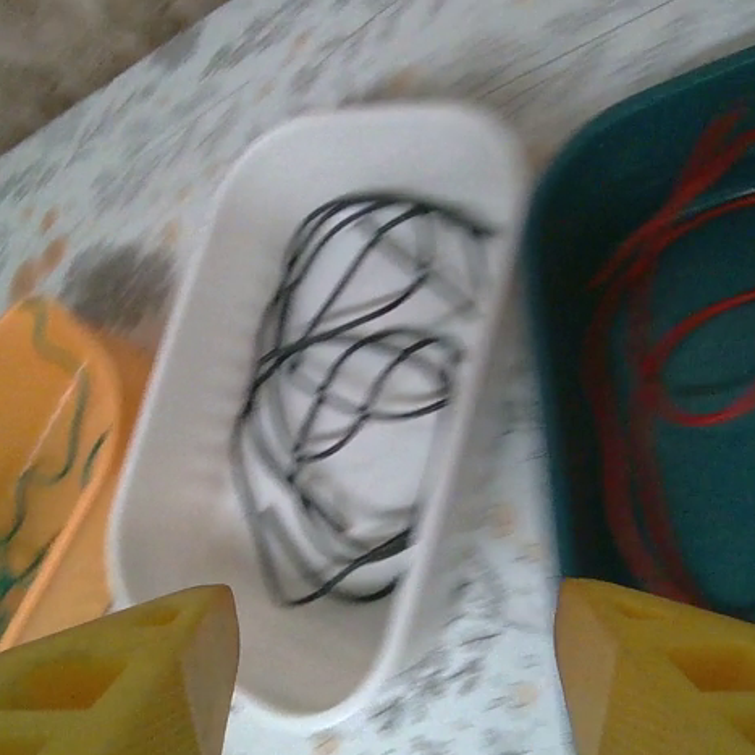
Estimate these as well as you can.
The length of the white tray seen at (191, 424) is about 25.5 centimetres.
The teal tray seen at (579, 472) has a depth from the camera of 20.8 centimetres.
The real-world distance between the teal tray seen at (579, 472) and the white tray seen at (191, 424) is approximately 18.7 centimetres.
